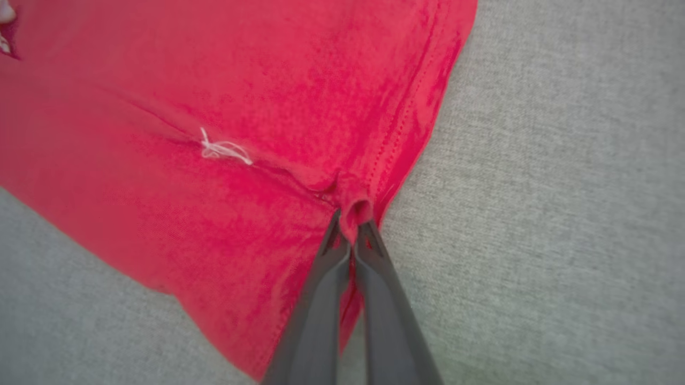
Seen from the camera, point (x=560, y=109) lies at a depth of 4 inches.
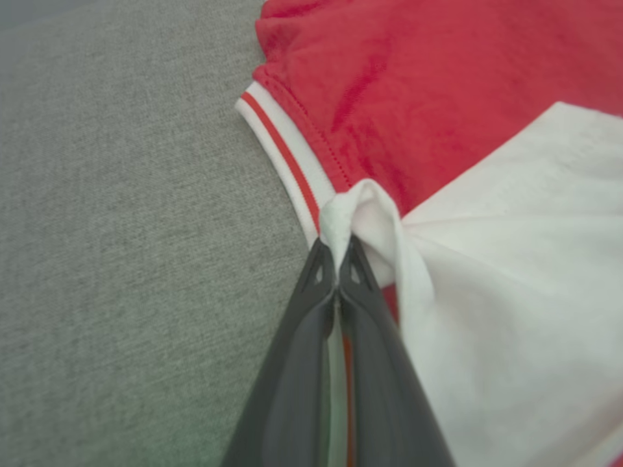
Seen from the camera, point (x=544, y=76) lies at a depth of 5 inches.
